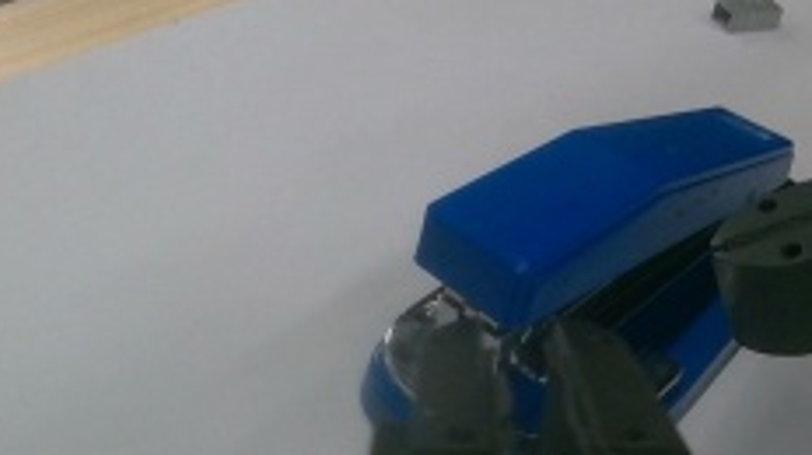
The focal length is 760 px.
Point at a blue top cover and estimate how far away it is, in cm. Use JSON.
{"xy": [530, 236], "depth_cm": 12.4}
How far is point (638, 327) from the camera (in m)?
0.17
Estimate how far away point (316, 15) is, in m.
0.29
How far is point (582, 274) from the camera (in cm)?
13.0
